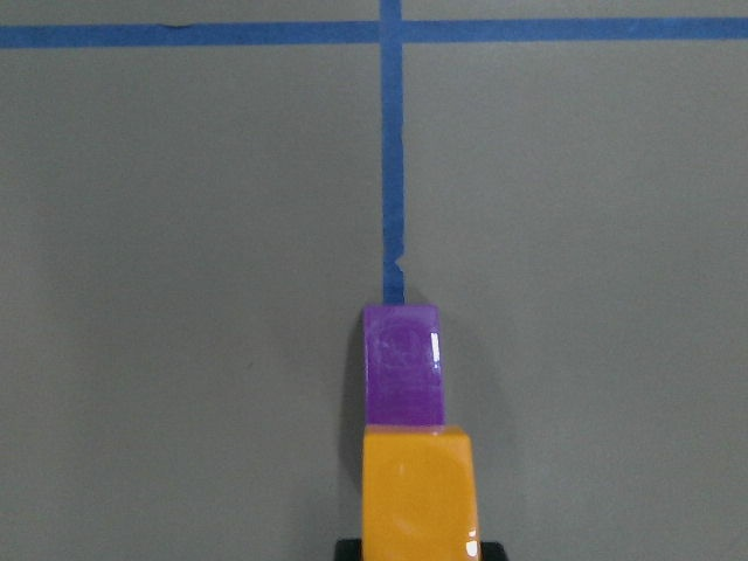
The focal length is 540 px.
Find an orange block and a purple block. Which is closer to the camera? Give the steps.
Orange block: pixel (421, 491), depth ≈ 15.0 cm
Purple block: pixel (403, 365), depth ≈ 21.3 cm
Comparison: 15.0 < 21.3
Closer: orange block
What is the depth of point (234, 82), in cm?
24.4
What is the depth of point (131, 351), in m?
0.245
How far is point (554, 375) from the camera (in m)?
0.247
